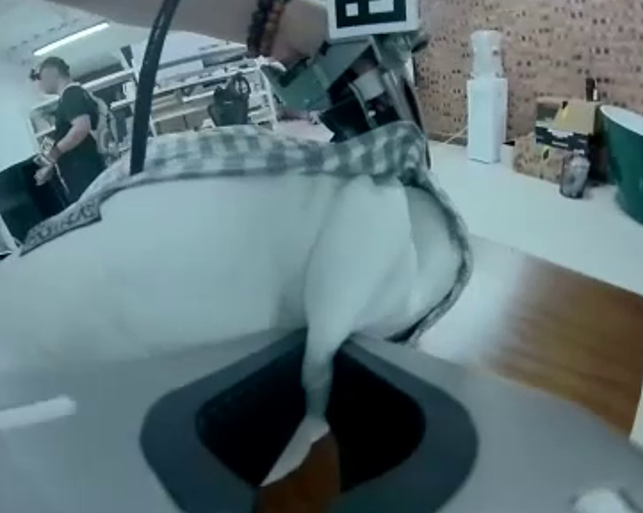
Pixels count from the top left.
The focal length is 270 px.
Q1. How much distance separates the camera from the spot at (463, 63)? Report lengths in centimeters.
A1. ~239.3 centimeters

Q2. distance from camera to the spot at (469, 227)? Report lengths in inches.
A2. ~65.6 inches

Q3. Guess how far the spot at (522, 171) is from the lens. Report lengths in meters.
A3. ~2.077 meters

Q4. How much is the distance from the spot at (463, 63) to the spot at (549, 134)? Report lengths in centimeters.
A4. ~144.5 centimeters

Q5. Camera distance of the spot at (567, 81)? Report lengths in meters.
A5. ~1.546 meters

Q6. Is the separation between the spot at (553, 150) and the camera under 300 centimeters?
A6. yes

